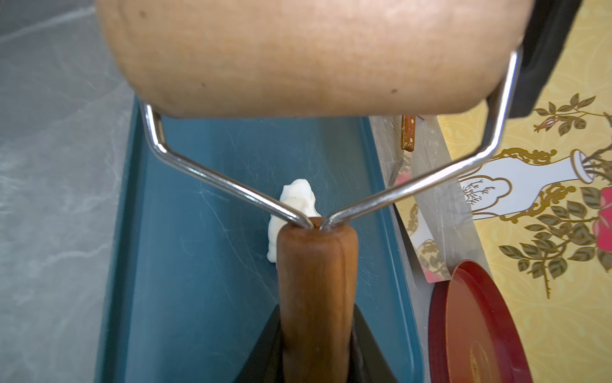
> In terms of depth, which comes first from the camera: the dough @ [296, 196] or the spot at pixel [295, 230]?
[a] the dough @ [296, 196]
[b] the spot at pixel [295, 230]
b
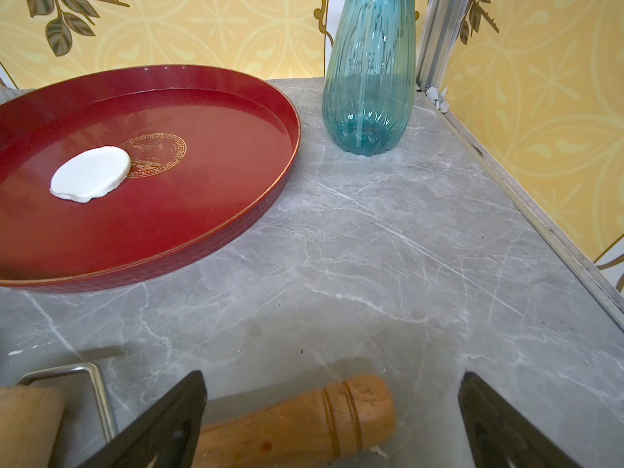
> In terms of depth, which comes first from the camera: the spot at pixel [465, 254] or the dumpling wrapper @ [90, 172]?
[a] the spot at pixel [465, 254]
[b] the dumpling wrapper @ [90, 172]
a
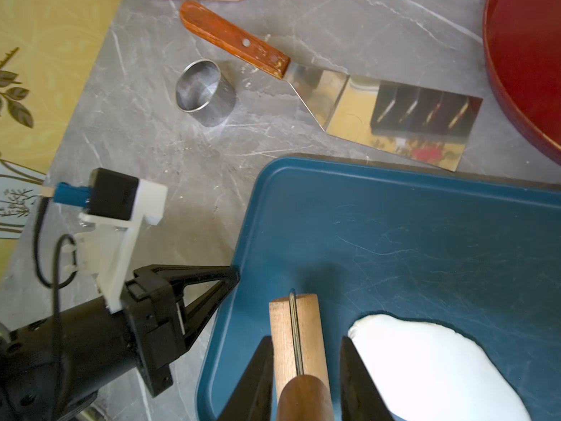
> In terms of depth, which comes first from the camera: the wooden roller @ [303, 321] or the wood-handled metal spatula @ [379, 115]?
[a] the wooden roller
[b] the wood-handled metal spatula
a
